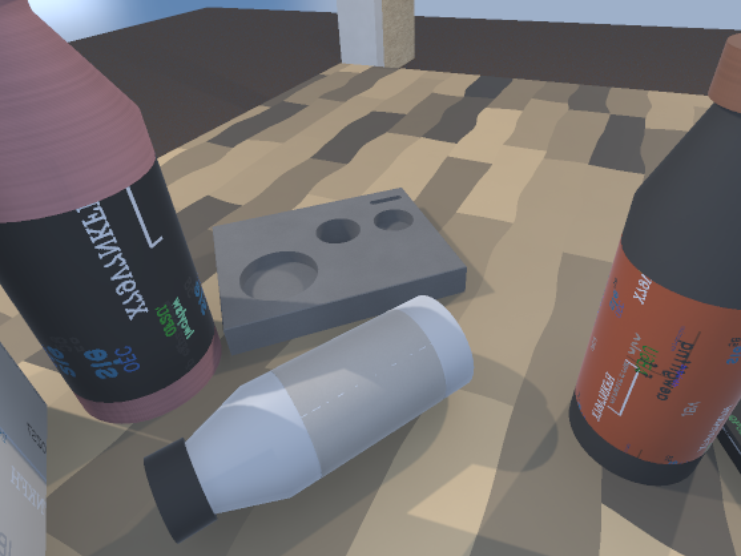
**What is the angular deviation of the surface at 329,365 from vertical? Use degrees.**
89

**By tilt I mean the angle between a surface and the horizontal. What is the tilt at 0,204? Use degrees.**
90

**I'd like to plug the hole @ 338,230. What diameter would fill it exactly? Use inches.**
1.1

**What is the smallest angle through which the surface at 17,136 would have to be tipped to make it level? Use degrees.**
60

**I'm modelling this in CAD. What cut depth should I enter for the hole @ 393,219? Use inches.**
0.4

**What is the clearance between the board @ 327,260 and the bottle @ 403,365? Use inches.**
1.0

